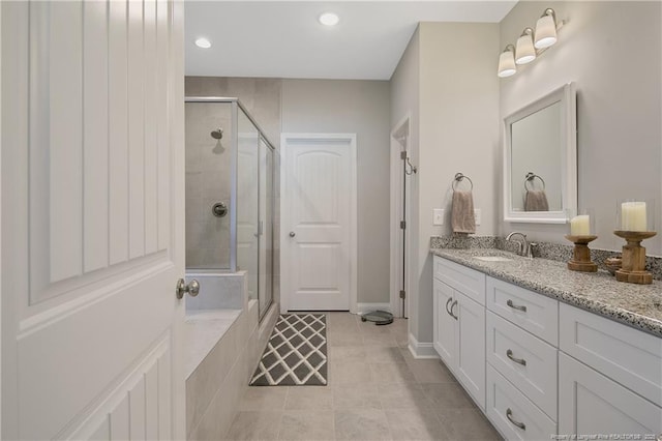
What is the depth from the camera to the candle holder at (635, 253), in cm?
115.7
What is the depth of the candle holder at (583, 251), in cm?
140.3
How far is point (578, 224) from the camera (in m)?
1.43
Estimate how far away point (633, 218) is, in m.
1.17
